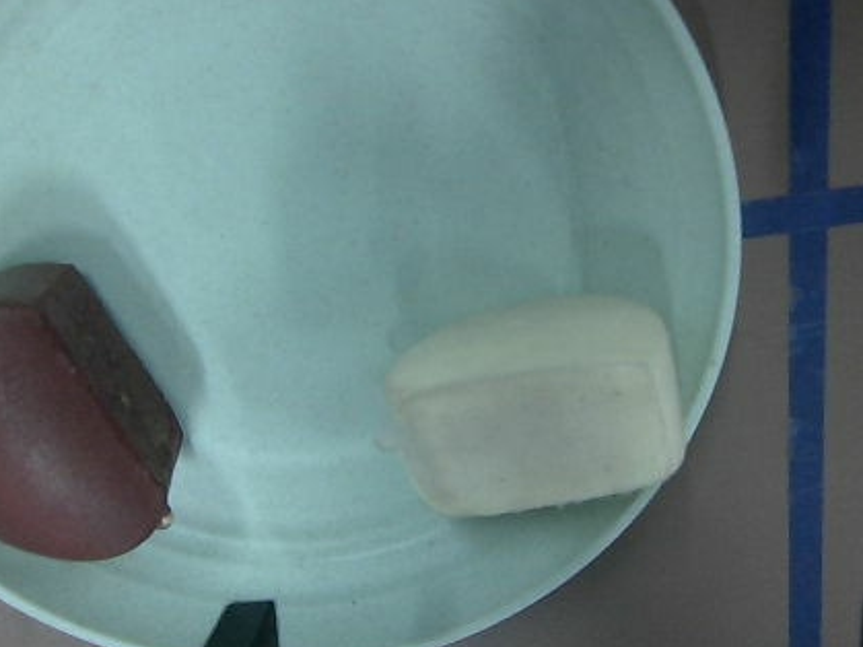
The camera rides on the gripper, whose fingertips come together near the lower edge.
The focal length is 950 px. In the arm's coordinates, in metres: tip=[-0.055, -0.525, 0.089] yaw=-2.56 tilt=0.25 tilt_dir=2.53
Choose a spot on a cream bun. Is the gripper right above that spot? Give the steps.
Cream bun: at (544, 402)
Where the gripper would land: (527, 477)
Offset right in the picture: about 0.003 m
Offset up in the picture: about 0.017 m
Picture right, in the arm's axes = (cos(yaw), sin(yaw)) = (cos(-2.56), sin(-2.56)) = (-0.836, -0.549)
Picture up, in the arm's axes = (-sin(yaw), cos(yaw)) = (0.549, -0.836)
Move = offset right * picture right + offset up * picture up = 0.003 * (-0.836, -0.549) + 0.017 * (0.549, -0.836) = (0.007, -0.016) m
Target = tip + move = (-0.055, -0.525) + (0.007, -0.016) = (-0.048, -0.541) m
Distance to move = sqrt(0.007^2 + (-0.016)^2) = 0.017 m
Lined up (within 0.02 m)? 0.017 < 0.02, so yes
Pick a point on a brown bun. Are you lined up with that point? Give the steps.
Brown bun: at (42, 437)
Where the gripper would land: (527, 477)
Offset right in the picture: about -0.098 m
Offset up in the picture: about 0.014 m
Picture right, in the arm's axes = (cos(yaw), sin(yaw)) = (cos(-2.56), sin(-2.56)) = (-0.836, -0.549)
Picture up, in the arm's axes = (-sin(yaw), cos(yaw)) = (0.549, -0.836)
Move = offset right * picture right + offset up * picture up = -0.098 * (-0.836, -0.549) + 0.014 * (0.549, -0.836) = (0.090, 0.042) m
Target = tip + move = (-0.055, -0.525) + (0.090, 0.042) = (0.035, -0.483) m
Distance to move = sqrt(0.090^2 + 0.042^2) = 0.099 m
Lined up (within 0.02 m)? 0.099 >= 0.02, so no
